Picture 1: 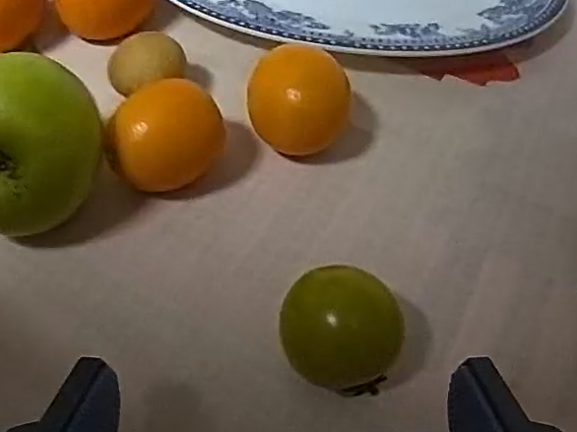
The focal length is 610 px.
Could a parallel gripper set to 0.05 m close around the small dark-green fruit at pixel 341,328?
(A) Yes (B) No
(A) Yes
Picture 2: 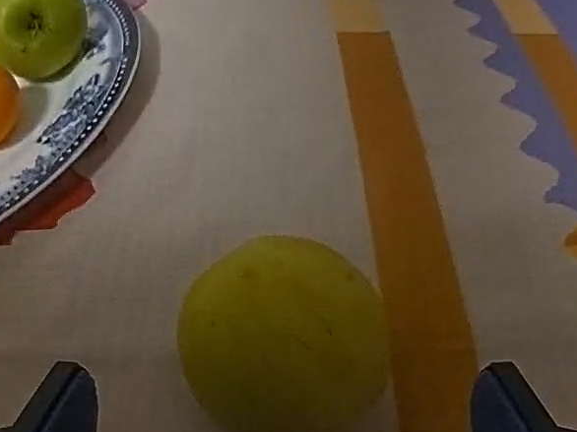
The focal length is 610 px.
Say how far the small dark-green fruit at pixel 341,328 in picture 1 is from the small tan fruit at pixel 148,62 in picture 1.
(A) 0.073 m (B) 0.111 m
(B) 0.111 m
